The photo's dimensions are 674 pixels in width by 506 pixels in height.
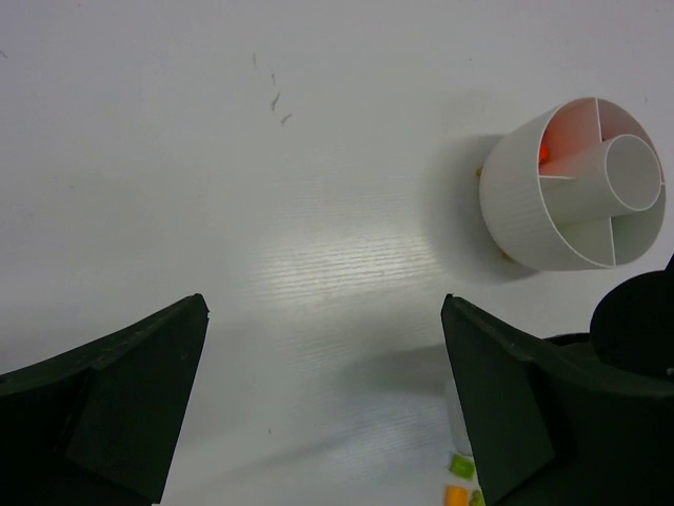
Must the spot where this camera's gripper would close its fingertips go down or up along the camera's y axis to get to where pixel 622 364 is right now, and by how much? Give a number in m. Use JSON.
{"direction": "down", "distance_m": 0.031}

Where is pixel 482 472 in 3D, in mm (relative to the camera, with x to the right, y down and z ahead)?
(38, 59, 110)

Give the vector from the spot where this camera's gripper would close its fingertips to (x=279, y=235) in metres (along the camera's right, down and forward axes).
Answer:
(-0.044, -0.033, 0.196)

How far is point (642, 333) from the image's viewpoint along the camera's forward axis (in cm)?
18.1

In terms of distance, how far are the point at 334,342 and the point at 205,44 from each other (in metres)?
0.272

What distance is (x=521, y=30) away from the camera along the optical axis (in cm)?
45.6

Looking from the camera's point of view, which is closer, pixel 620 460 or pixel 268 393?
pixel 620 460

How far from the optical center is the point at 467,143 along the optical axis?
41.5cm

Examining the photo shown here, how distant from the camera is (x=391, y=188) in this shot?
382mm

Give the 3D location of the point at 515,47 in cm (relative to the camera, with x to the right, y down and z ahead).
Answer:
(19.2, -22.5, 45.0)

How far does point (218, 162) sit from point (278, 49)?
11.8 cm

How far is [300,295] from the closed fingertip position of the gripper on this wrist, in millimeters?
198

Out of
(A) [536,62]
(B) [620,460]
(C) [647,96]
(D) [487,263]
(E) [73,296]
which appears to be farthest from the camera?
(C) [647,96]

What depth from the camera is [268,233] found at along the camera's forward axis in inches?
13.46

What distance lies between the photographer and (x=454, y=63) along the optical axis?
0.421 m

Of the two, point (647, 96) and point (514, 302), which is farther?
point (647, 96)

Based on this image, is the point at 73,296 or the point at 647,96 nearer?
the point at 73,296

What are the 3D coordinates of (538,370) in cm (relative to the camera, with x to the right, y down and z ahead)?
(3.9, 2.3, 8.0)

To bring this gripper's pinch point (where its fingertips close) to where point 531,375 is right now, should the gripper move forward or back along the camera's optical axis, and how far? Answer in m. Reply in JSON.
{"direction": "back", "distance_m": 0.067}

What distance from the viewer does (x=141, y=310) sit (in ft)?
1.003

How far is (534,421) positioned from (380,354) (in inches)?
11.29

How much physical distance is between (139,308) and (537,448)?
0.294m

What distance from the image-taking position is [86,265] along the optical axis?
0.298 metres

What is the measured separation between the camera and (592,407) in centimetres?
6.2

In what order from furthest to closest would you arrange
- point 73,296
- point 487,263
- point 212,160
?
point 487,263
point 212,160
point 73,296

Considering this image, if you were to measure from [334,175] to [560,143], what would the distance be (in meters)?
0.210
